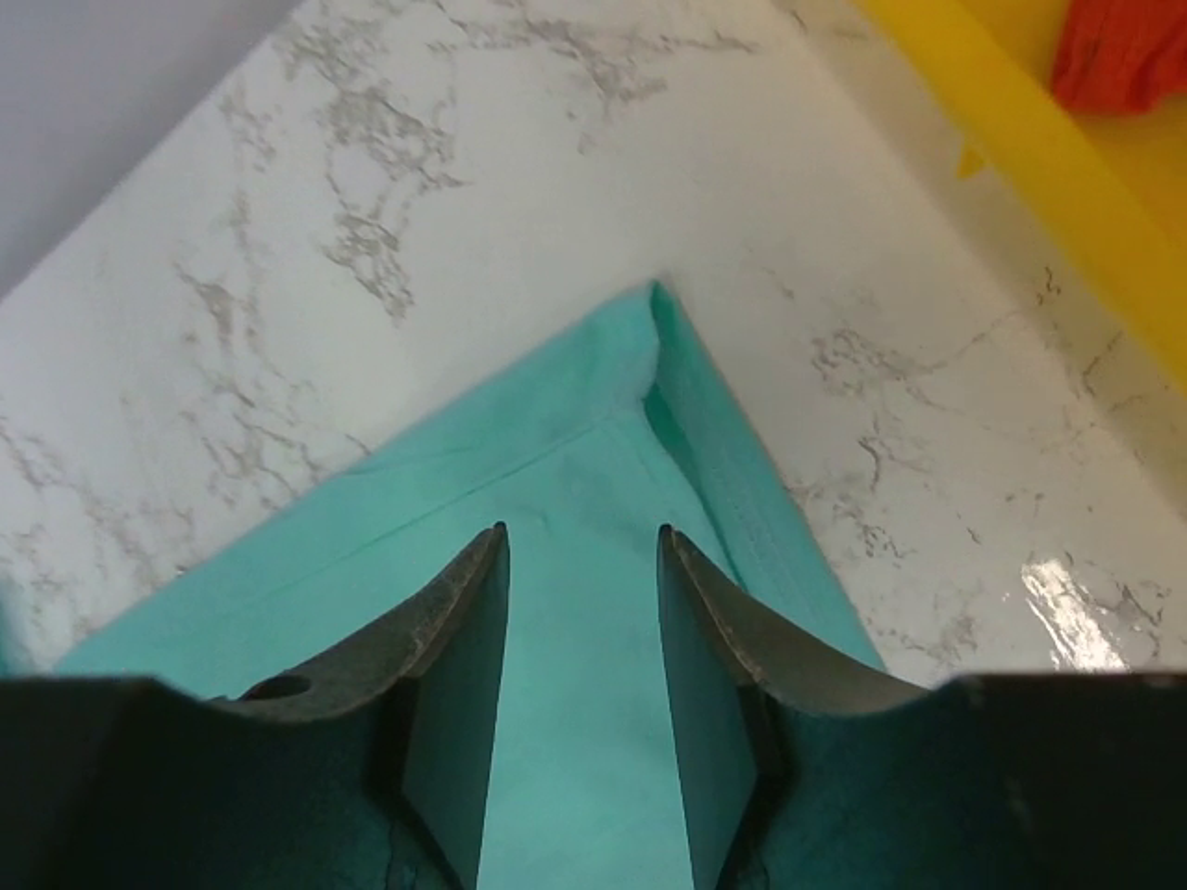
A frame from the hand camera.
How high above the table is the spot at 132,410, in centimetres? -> 0.0
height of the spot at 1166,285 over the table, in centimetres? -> 5.9
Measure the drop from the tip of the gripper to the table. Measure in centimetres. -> 7.3
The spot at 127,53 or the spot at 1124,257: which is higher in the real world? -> spot at 1124,257
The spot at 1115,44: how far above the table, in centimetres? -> 2.0
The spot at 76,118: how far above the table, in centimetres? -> 2.8
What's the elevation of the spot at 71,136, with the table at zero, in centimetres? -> 2.5
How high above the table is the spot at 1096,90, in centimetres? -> 1.6
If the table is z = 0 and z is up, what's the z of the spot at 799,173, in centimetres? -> 0.0
